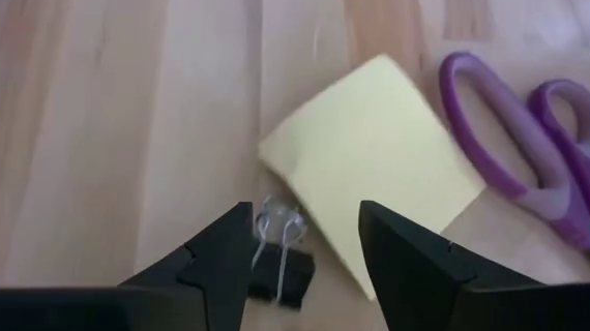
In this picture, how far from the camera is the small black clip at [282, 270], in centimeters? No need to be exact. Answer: About 13 cm
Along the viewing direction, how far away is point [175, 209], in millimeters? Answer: About 132 mm
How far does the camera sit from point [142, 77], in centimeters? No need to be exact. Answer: About 15 cm
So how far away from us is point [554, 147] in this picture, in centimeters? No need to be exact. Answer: About 17 cm
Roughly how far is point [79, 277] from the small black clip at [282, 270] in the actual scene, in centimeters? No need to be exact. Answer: About 7 cm
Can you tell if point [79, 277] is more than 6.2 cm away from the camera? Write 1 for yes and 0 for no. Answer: 1
